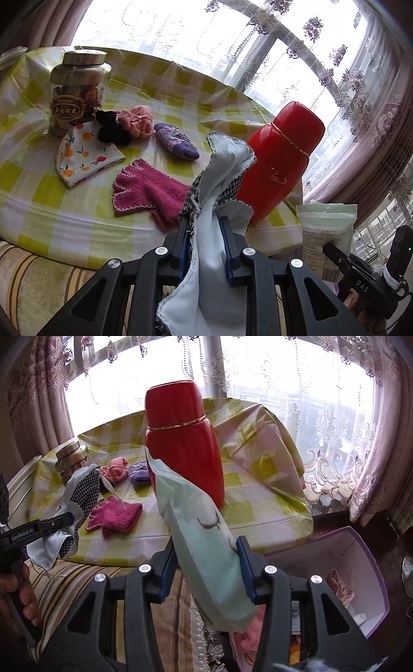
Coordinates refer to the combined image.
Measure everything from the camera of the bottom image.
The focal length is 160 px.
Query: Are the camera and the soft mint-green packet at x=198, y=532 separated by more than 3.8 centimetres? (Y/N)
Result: Y.
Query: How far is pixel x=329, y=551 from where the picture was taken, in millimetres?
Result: Roughly 308 millimetres.
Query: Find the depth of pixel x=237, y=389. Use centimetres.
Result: Roughly 62.2 centimetres.
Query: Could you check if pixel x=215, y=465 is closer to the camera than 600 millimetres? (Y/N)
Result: Y.
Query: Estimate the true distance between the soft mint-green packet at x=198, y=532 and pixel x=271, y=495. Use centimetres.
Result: Roughly 26.4 centimetres.
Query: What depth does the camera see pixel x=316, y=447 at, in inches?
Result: Roughly 27.5 inches.
